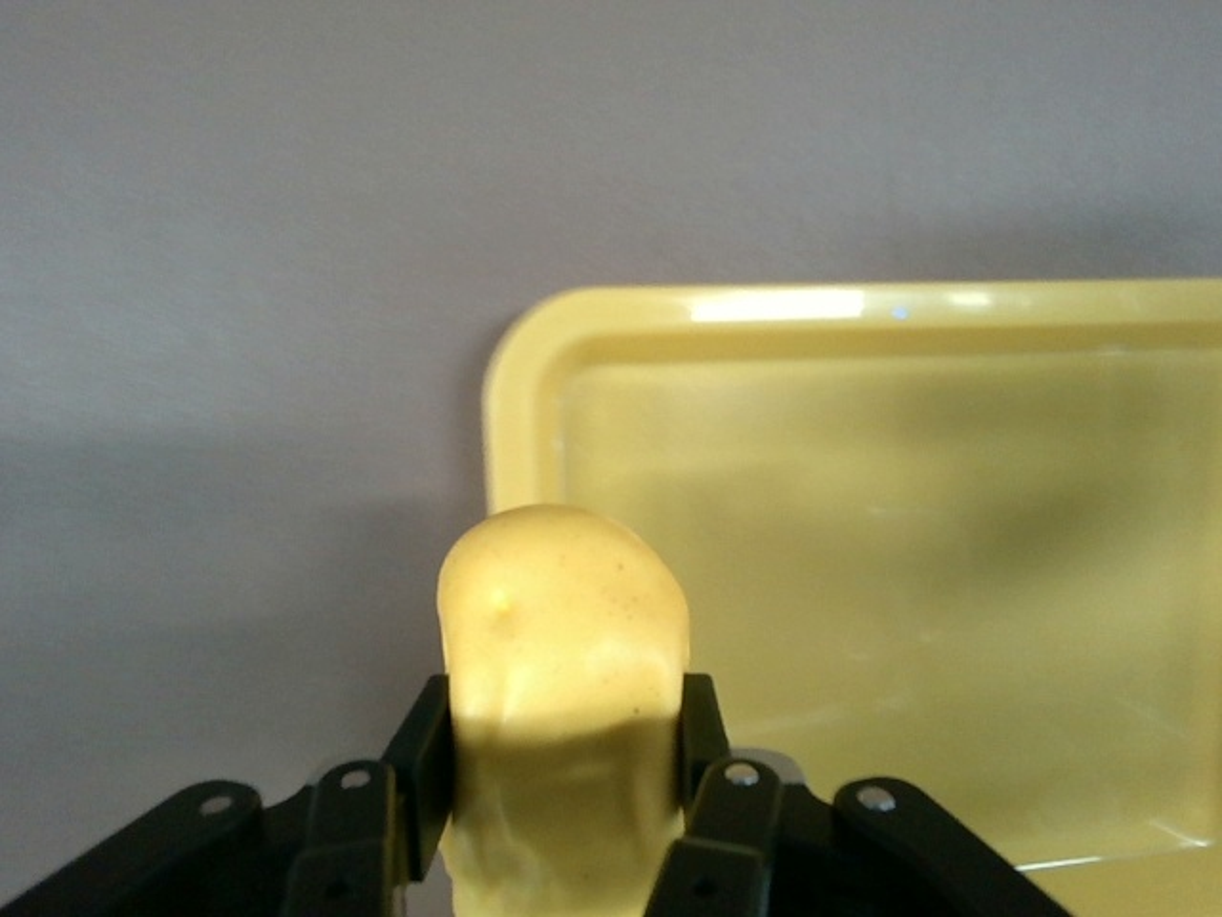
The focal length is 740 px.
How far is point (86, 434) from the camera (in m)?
0.247
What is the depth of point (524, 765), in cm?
13.5
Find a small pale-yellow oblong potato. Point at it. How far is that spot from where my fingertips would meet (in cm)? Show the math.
Where the fingertips would meet: at (570, 746), depth ≈ 16.4 cm
Small pale-yellow oblong potato: at (566, 660), depth ≈ 13.5 cm
Forward = object depth − fingertip depth = 13.5 − 16.4 = -2.9 cm
Right of the fingertips ≈ 0.1 cm
Down from the fingertips ≈ -2.7 cm
Distance = √(forward² + right² + down²) = √((-2.9)² + 0.1² + (-2.7)²) = 4.0 cm
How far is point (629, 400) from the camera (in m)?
0.266
